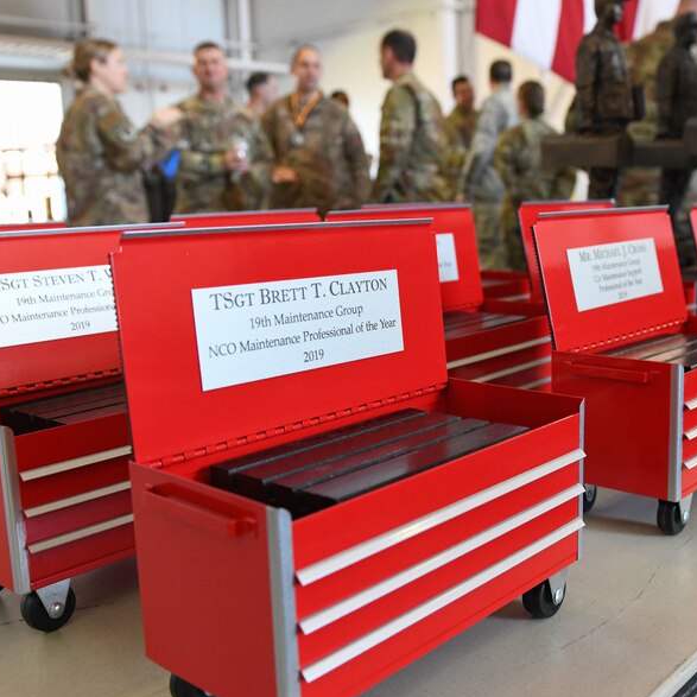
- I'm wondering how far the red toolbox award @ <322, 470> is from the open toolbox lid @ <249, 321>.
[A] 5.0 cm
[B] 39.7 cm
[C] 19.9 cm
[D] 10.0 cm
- D
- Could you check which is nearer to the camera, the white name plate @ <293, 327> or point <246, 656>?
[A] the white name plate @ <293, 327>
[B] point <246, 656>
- B
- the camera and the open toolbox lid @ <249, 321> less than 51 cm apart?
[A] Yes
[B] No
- B
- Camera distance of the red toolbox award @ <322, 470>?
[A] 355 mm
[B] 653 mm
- B
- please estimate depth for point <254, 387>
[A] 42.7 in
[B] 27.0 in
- B
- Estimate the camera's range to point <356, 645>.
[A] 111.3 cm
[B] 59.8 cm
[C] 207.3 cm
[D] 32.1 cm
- B
